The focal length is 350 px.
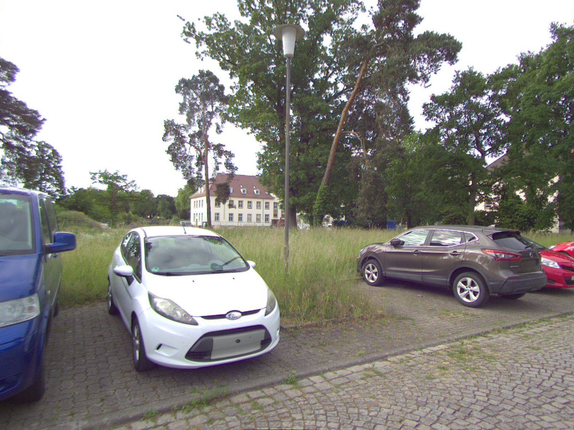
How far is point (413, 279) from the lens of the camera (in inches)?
329

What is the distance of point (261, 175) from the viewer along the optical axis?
36.6m

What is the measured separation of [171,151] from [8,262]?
47.1 m

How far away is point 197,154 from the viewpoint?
49.2 m

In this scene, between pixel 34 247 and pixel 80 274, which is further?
pixel 80 274

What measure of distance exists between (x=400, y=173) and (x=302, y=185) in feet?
99.4

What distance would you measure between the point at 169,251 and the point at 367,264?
17.5ft

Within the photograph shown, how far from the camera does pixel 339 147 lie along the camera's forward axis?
129 feet

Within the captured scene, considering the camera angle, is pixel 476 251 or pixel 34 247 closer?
pixel 34 247

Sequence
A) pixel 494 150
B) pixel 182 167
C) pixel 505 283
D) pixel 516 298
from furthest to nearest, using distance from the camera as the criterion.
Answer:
pixel 182 167
pixel 494 150
pixel 516 298
pixel 505 283

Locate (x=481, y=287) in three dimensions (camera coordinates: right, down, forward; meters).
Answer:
(3.81, 1.37, 6.98)

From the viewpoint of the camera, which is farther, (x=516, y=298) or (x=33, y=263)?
(x=516, y=298)

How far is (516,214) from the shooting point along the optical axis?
57.5 metres

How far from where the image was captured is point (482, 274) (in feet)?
22.5

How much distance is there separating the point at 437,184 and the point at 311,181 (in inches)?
549

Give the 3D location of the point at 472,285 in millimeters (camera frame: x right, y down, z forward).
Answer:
(3685, 1339, 7065)

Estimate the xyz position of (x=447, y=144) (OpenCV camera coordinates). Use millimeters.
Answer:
(15083, -6372, 33619)

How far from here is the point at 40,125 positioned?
37978 mm

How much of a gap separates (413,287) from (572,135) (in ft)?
139

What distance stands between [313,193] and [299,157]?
3.92m

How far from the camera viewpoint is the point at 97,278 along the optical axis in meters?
7.12

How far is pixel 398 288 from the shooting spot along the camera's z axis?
8770 millimetres

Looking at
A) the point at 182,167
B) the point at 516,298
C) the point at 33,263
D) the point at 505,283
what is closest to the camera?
the point at 33,263
